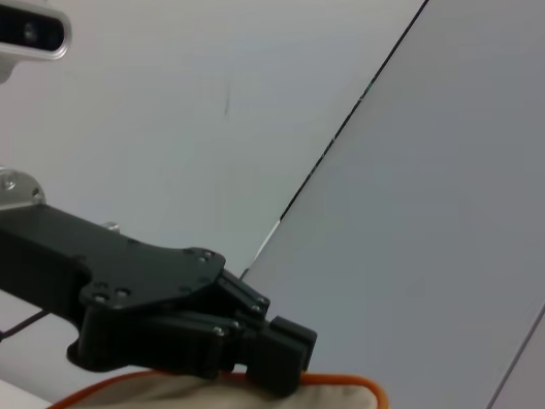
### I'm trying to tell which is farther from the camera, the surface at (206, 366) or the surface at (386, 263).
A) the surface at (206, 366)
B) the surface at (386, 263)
B

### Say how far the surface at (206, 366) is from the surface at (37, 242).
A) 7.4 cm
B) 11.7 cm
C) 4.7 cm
A

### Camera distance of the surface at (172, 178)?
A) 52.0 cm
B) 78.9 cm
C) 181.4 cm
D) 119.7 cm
B

